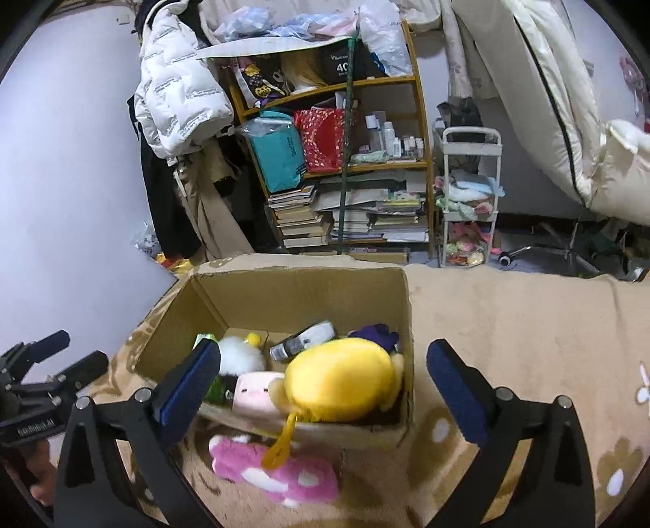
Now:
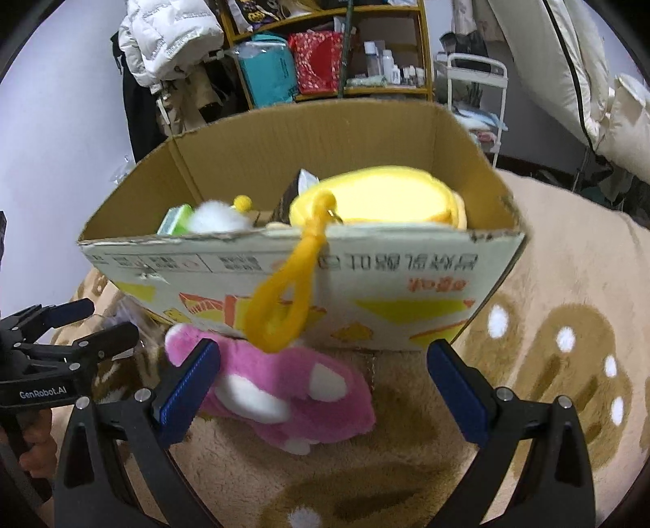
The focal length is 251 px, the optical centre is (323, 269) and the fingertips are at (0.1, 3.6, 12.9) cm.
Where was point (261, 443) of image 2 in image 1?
[268, 500]
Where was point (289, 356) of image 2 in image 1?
[287, 465]
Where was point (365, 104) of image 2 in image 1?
[344, 270]
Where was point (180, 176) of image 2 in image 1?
[204, 305]
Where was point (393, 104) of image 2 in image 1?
[365, 270]
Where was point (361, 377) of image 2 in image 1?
[331, 473]
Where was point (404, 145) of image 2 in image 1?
[372, 298]
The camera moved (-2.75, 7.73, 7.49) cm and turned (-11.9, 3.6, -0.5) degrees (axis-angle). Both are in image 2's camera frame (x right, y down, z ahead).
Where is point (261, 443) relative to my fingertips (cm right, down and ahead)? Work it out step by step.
In image 1: (268, 500)
Lens distortion: too large to triangulate
Depth: about 12.8 cm
Right of the camera: about -4.0 cm
Down from the camera: about 11.1 cm
Offset = (right, down, depth) - fingertips = (-4.0, 11.1, 12.8) - (0.1, 3.6, 12.9) = (-4.1, 7.5, -0.1) cm
Would the fingertips close on that exact spot? no
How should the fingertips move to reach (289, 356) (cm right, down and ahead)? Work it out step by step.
In image 1: (287, 465)
Lens distortion: too large to triangulate
Depth: about 10.8 cm
Right of the camera: about -1.6 cm
Down from the camera: about 3.9 cm
Offset = (right, down, depth) - fingertips = (-1.6, 3.9, 10.8) - (0.1, 3.6, 12.9) = (-1.7, 0.3, -2.1) cm
Would the fingertips close on that exact spot? yes
